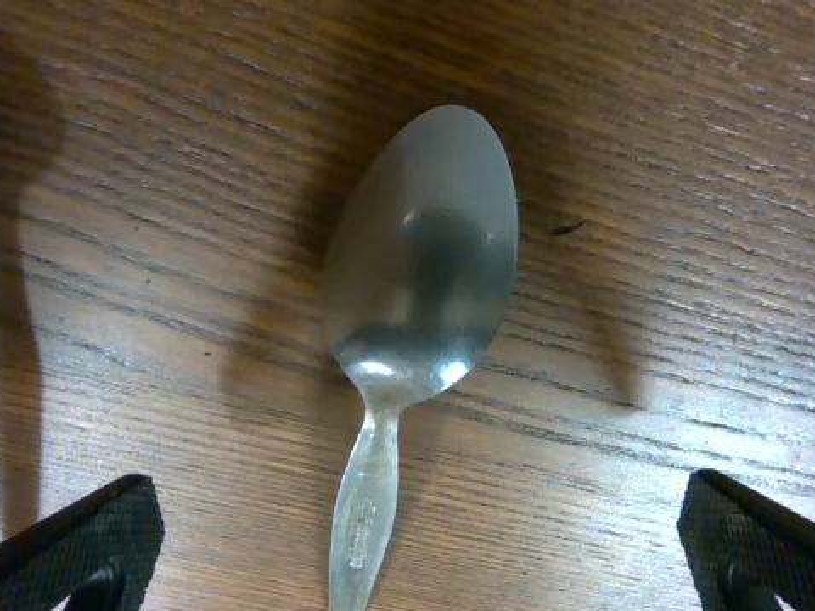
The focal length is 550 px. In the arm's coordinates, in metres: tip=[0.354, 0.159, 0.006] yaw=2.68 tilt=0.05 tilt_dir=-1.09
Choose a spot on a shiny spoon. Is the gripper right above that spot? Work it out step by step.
Shiny spoon: pixel (420, 262)
Spot straight below the gripper: (423, 443)
Offset right in the picture: about 0.000 m
Offset up in the picture: about 0.043 m
Picture right, in the arm's axes = (cos(yaw), sin(yaw)) = (cos(2.68), sin(2.68)) = (-0.895, 0.445)
Picture up, in the arm's axes = (-sin(yaw), cos(yaw)) = (-0.445, -0.895)
Move = offset right * picture right + offset up * picture up = 0.000 * (-0.895, 0.445) + 0.043 * (-0.445, -0.895) = (-0.019, -0.038) m
Goal = tip + move = (0.354, 0.159) + (-0.019, -0.038) = (0.335, 0.121) m
Length of the move = sqrt((-0.019)^2 + (-0.038)^2) = 0.042 m
Lined up (within 0.02 m)? 0.042 >= 0.02, so no
